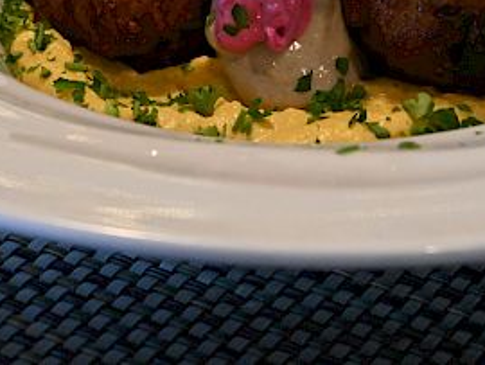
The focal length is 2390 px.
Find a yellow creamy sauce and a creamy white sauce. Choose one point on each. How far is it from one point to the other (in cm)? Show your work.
Yellow creamy sauce: pixel (227, 108), depth ≈ 54.0 cm
Creamy white sauce: pixel (297, 58), depth ≈ 55.0 cm
Difference in the image plane ≈ 1.9 cm
Depth difference = 55.0 - 54.0 = 1.0 cm
Straight-line distance = sqrt(difference in the image plane^2 + depth difference^2) = sqrt(1.9^2 + 1.0^2) = 2.1 cm
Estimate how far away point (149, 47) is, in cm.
55.6
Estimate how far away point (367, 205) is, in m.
0.449
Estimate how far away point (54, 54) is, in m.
0.558
